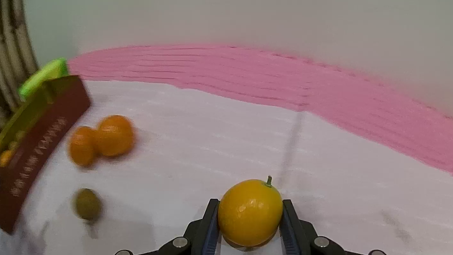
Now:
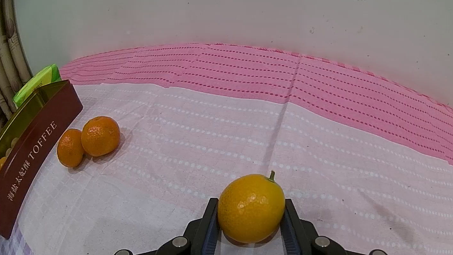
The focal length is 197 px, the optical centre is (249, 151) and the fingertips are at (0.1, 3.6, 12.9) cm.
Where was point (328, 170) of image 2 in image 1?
[337, 176]
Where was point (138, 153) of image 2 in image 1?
[152, 154]
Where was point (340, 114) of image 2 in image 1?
[350, 124]
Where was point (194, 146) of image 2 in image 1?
[210, 149]
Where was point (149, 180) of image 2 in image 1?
[163, 182]
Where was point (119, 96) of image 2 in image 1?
[131, 94]
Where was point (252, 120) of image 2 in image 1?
[267, 126]
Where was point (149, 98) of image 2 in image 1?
[163, 98]
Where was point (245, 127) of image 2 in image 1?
[261, 132]
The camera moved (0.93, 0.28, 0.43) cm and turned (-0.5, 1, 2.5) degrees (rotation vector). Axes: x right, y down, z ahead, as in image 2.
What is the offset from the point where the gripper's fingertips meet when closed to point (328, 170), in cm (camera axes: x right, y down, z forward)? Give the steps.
In image 1: (337, 176)
Lens distortion: small
Without the rotation = (337, 176) rotated by (0.5, -1, -2.5) degrees = (334, 170)
Shift in x = 334 - 328 = 6 px, too small to triangulate
Depth by eye ≈ 14.4 cm
Right of the camera ≈ 6.1 cm
Down from the camera ≈ 1.4 cm
From the fingertips = (right, down, depth) - fingertips = (6.1, 1.4, 14.4) - (0.1, 3.6, 12.9) = (6.0, -2.2, 1.5) cm
Between the fingers? no
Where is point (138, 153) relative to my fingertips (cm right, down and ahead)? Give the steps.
In image 1: (152, 154)
Lens distortion: too large to triangulate
Depth by eye ≈ 15.3 cm
Right of the camera ≈ -9.8 cm
Down from the camera ≈ 0.1 cm
From the fingertips = (right, down, depth) - fingertips = (-9.8, 0.1, 15.3) - (0.1, 3.6, 12.9) = (-9.9, -3.5, 2.4) cm
Between the fingers? no
